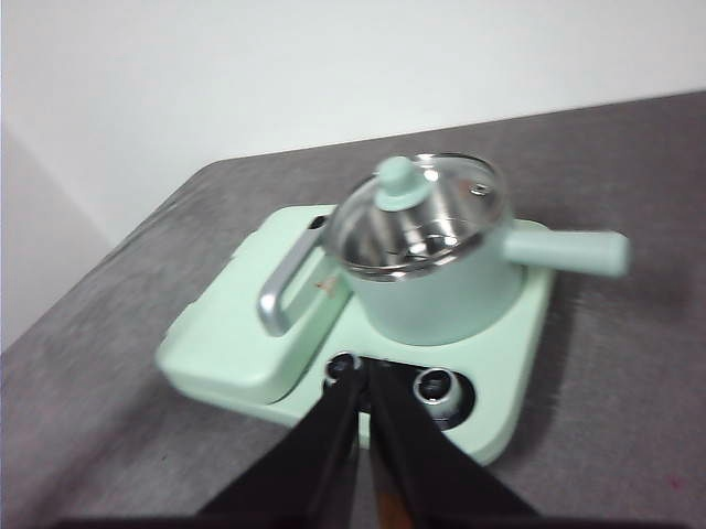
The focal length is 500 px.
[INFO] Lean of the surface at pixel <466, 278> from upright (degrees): 0
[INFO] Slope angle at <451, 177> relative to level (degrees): 5
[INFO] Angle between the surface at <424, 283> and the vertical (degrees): 2
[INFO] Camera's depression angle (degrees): 36
